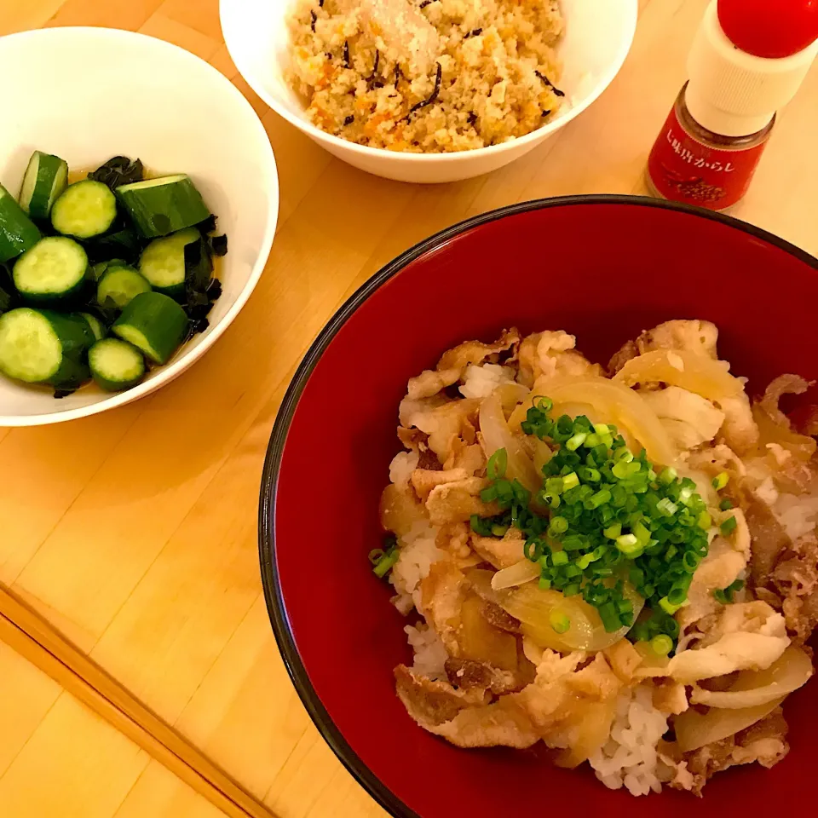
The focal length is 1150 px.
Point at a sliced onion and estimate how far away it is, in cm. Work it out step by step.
Pixel: (614, 411)
Opposite edges: (548, 379), (677, 452)
Size in pixels = √((677 − 548)² + (452 − 379)²) = 148 px
Actual size ≈ 4.4 cm
Distance = focal length × actual size / size in pixels = 1150 × 4.4 / 148 = 34.2 cm
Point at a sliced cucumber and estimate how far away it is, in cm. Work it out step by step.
Pixel: (164, 204)
Opposite edges: (119, 200), (206, 207)
Size in pixels = √((206 − 119)² + (207 − 200)²) = 87 px
Actual size ≈ 3.0 cm
Distance = focal length × actual size / size in pixels = 1150 × 3.0 / 87 = 39.7 cm
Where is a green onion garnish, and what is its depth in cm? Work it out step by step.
Pixel: (604, 521)
Opposite edges: (522, 429), (686, 600)
Size in pixels = √((686 − 522)² + (600 − 429)²) = 237 px
Actual size ≈ 6.7 cm
Distance = focal length × actual size / size in pixels = 1150 × 6.7 / 237 = 32.5 cm
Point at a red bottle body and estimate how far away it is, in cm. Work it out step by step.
Pixel: (702, 161)
Opposite edges: (650, 154), (755, 169)
Size in pixels = √((755 − 650)² + (169 − 154)²) = 106 px
Actual size ≈ 3.5 cm
Distance = focal length × actual size / size in pixels = 1150 × 3.5 / 106 = 38.0 cm
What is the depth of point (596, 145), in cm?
42.9
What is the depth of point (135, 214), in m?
0.391
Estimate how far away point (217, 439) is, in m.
0.388
